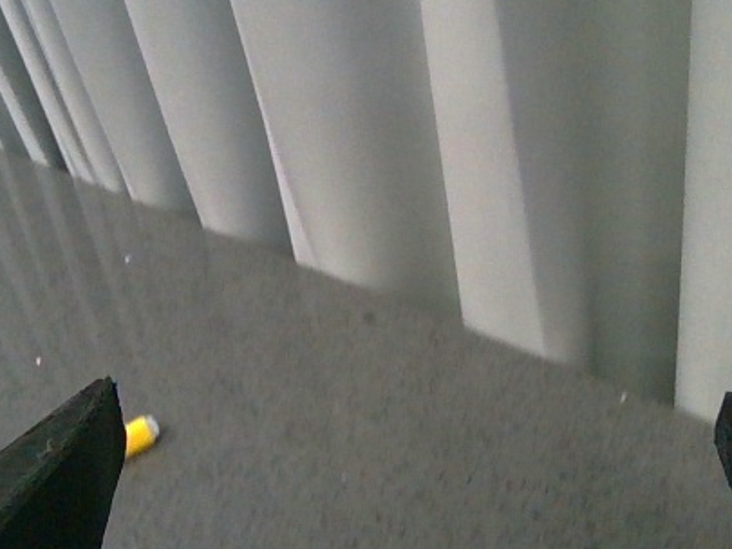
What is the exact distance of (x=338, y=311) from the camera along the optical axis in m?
0.513

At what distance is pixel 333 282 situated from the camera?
1.802ft

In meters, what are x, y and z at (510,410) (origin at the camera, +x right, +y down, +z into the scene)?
(0.078, 0.074, 0.397)

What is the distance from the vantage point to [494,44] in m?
0.346

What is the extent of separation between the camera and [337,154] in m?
0.492

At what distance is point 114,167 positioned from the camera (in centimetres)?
77.4

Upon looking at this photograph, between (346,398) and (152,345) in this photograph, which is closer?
(346,398)

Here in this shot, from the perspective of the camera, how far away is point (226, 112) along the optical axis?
56.9 cm

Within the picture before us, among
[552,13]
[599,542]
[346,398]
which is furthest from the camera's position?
[346,398]

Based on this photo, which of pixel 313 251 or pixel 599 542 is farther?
pixel 313 251

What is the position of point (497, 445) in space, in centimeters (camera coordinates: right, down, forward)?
(6.8, 8.8, 37.7)

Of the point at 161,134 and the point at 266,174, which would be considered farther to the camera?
the point at 161,134

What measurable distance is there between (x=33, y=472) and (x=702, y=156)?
0.286m

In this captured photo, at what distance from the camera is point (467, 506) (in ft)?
1.134

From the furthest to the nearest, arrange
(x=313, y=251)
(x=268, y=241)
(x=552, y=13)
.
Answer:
(x=268, y=241)
(x=313, y=251)
(x=552, y=13)

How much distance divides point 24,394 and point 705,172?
43.5 centimetres

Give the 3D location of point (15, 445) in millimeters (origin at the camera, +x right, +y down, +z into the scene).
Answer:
(-41, 20, 83)

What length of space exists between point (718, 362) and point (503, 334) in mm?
136

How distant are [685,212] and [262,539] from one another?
247mm

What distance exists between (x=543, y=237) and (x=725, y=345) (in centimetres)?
10.7

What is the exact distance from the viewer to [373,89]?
462mm

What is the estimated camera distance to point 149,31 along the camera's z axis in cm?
54.7

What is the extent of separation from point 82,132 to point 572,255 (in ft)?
1.882
